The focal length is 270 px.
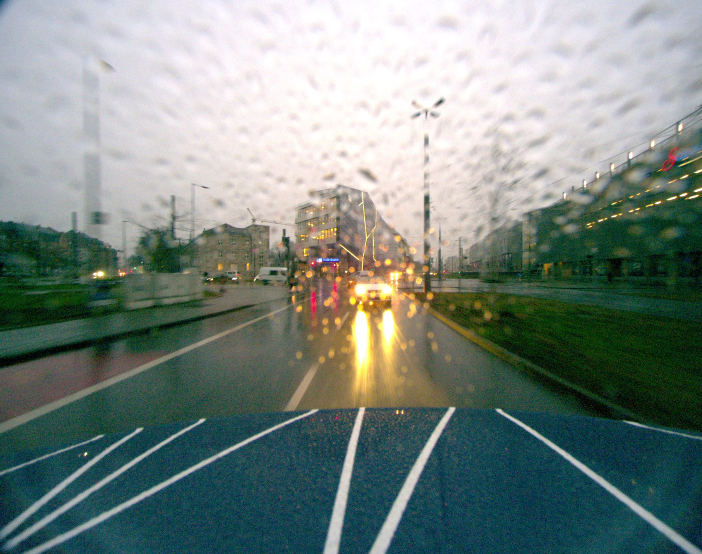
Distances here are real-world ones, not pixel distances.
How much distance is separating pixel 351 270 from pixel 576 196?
63.3 metres

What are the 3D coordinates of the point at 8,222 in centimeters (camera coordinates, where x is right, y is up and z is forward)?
(-7458, 1194, 6152)

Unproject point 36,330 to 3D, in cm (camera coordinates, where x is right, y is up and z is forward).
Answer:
(-860, -146, 771)

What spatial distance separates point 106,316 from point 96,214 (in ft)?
11.8

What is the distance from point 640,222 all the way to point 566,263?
96.5 ft

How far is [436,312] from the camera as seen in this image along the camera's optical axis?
10128mm

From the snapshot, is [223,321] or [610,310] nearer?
[223,321]

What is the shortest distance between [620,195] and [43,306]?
86.0 metres

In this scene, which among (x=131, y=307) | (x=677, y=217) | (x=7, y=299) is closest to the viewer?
(x=131, y=307)

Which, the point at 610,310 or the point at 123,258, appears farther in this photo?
the point at 123,258

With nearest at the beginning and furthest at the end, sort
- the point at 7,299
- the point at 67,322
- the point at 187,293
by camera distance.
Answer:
the point at 67,322
the point at 187,293
the point at 7,299

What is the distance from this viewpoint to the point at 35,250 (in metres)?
65.6

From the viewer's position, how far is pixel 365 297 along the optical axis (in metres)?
12.3

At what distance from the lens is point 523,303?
14.0 metres

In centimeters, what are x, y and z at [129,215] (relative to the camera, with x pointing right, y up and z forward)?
(-1132, 317, 1416)

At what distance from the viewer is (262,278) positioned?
38028mm

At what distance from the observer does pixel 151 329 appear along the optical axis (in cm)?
814

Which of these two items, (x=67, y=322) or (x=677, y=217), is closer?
(x=67, y=322)

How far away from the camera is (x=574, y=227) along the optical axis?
75703mm

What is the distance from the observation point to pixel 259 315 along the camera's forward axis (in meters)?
10.9

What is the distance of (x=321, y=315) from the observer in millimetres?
10879

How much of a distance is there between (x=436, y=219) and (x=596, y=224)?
41.3 metres

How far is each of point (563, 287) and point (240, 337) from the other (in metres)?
29.3
